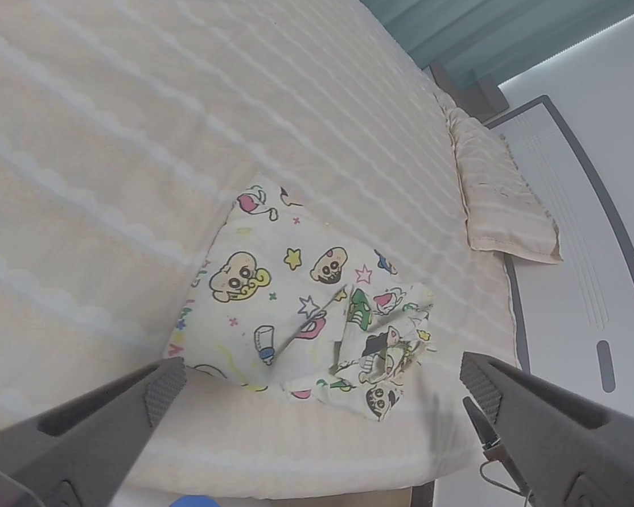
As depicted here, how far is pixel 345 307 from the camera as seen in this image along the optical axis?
12.13 inches

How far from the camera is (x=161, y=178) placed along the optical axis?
0.24 m

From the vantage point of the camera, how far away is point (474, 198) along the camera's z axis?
815 mm

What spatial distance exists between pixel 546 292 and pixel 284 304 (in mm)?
999

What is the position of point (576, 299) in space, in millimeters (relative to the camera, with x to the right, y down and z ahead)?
(832, 171, 759)

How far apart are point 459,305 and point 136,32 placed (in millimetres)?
715

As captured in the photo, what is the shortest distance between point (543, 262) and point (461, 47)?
4.110 ft

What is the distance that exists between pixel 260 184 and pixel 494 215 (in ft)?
2.51

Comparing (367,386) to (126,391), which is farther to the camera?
(367,386)

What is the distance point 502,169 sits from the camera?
98.0 cm

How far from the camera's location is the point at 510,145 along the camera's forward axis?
3.842 feet

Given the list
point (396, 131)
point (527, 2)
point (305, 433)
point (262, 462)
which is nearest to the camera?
point (262, 462)

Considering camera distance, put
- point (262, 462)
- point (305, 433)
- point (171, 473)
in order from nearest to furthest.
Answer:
point (171, 473) < point (262, 462) < point (305, 433)

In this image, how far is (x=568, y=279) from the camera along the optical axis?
800 millimetres

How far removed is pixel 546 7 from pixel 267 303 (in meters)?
1.89

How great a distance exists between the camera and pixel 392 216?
505 millimetres

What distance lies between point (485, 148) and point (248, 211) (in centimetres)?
106.8

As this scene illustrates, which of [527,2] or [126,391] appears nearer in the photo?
[126,391]

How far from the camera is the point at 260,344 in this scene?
239 millimetres

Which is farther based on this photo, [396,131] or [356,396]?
[396,131]

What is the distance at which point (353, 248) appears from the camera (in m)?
0.34

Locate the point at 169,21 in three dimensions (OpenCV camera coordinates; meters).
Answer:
(-0.192, -0.291, 0.283)

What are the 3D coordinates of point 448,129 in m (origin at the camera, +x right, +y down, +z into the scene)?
(0.503, -0.463, 0.996)
